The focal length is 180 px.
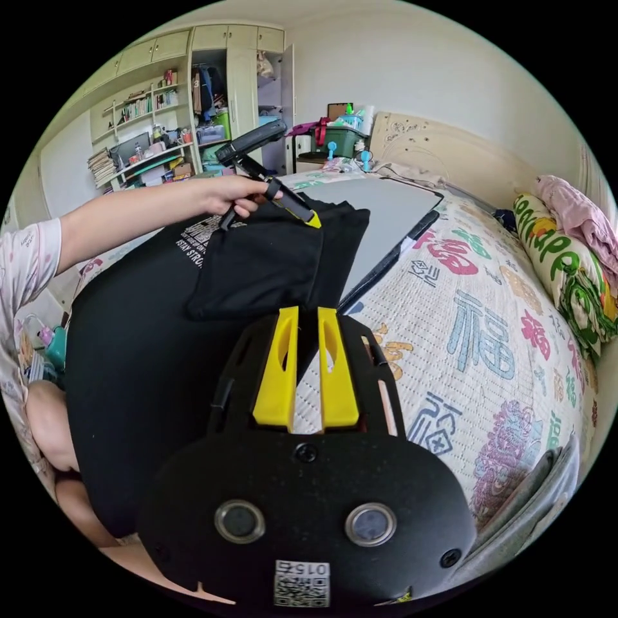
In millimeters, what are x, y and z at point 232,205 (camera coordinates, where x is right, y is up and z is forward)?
(-202, 284, 397)

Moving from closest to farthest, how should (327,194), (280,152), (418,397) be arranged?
(418,397)
(327,194)
(280,152)

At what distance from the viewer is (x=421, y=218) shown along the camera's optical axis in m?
0.627

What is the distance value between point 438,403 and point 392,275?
0.288 m

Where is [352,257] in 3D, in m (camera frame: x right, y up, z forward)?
(0.097, 0.131, 0.397)

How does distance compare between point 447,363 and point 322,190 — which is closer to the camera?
point 447,363

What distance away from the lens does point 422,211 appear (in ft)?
2.285

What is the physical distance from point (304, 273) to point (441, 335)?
0.963 ft

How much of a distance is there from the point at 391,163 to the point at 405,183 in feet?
1.794

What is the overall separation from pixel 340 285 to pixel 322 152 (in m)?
2.824

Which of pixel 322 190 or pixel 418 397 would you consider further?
pixel 322 190

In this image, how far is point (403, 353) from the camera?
26.9 centimetres

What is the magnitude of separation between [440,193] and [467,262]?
1.330 metres

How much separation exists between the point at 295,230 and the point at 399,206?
0.599 metres

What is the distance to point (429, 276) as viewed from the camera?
1.285 ft

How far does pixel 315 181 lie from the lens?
3.423 feet

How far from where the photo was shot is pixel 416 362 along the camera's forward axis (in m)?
0.258

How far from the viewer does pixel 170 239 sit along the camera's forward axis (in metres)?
0.512

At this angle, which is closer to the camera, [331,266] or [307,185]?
[331,266]

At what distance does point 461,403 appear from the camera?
0.205 m

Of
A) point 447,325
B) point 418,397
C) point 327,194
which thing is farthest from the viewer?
point 327,194

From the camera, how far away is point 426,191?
3.709ft

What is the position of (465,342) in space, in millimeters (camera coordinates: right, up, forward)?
(304, -55, 274)
